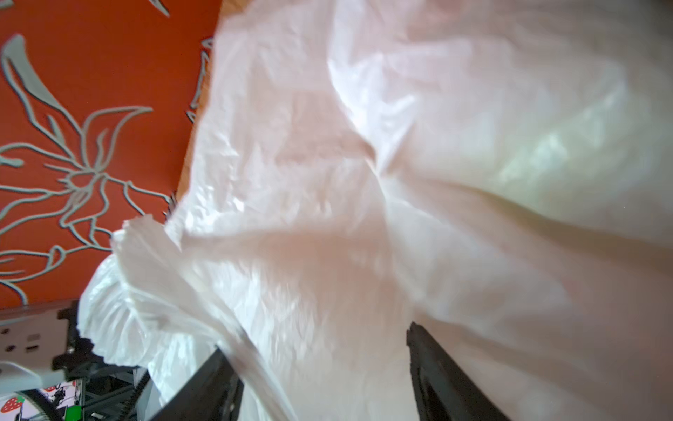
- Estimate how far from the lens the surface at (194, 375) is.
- roughly 68 millimeters
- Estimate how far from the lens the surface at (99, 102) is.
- roughly 421 millimeters
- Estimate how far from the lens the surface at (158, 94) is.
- roughly 466 millimeters
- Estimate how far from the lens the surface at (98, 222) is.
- roughly 505 millimeters
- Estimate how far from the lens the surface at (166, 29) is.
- roughly 431 millimeters
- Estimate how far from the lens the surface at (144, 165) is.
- roughly 507 millimeters
